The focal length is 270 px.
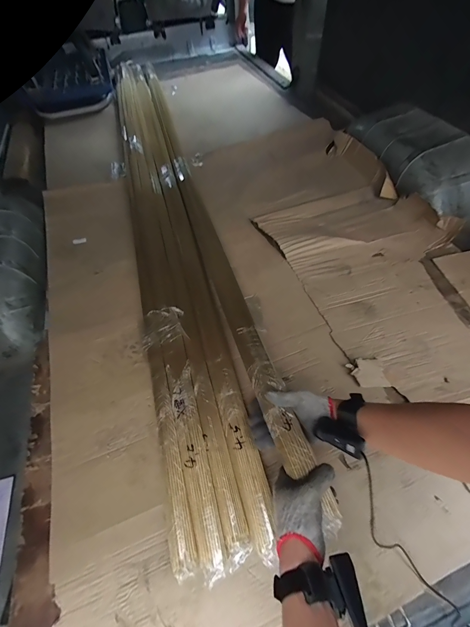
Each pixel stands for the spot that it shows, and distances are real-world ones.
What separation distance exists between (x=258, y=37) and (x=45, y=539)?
2925 millimetres

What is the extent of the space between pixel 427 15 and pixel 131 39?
2071 mm

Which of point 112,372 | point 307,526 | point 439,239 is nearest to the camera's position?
point 307,526

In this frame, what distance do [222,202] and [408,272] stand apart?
741mm

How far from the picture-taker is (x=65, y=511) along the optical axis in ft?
1.629

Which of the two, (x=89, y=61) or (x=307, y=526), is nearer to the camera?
(x=307, y=526)

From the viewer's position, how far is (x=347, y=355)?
0.643 metres

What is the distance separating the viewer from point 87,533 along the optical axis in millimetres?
477

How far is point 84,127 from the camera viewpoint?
1.510m

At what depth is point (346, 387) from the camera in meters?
0.597

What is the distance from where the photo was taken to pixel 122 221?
3.080 feet

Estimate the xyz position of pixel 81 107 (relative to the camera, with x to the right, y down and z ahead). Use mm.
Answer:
(-892, -1196, 1564)

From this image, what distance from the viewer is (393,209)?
872 mm

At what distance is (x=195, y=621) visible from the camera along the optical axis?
0.419 meters

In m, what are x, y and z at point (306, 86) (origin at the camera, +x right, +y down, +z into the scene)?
(0.381, -1.207, 1.434)

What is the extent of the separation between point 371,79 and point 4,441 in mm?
1822

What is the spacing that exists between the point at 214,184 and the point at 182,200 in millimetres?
224

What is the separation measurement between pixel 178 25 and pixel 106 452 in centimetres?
278.9

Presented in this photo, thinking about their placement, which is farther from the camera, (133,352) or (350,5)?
(350,5)

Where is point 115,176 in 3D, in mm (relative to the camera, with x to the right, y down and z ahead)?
(-482, -553, 1088)

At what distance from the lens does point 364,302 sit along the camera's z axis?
0.727 meters

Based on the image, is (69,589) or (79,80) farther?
(79,80)

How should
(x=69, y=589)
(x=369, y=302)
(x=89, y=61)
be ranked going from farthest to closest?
(x=89, y=61)
(x=369, y=302)
(x=69, y=589)
